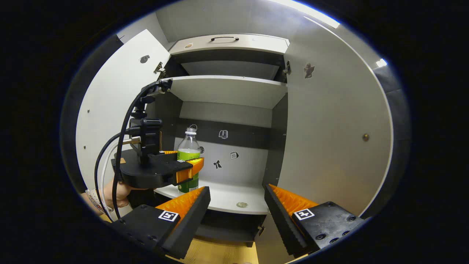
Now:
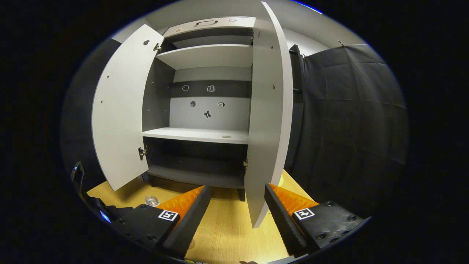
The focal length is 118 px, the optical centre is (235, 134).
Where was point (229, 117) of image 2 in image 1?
[242, 171]
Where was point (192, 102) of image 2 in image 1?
[201, 148]
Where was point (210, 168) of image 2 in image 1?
[216, 221]
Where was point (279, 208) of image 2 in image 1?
on the gripper
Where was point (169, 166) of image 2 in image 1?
hidden
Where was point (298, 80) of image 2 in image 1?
hidden
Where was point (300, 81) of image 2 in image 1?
hidden
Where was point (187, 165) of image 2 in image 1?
hidden
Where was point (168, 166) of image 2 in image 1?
hidden
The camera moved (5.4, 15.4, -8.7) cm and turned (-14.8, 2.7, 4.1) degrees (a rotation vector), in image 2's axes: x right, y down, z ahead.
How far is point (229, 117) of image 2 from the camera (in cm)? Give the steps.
Same point in image 1: (242, 171)
Lens distortion: too large to triangulate
Depth ≈ 63.5 cm
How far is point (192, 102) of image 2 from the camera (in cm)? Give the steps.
Same point in image 1: (201, 148)
Lens distortion: too large to triangulate
Depth ≈ 61.7 cm
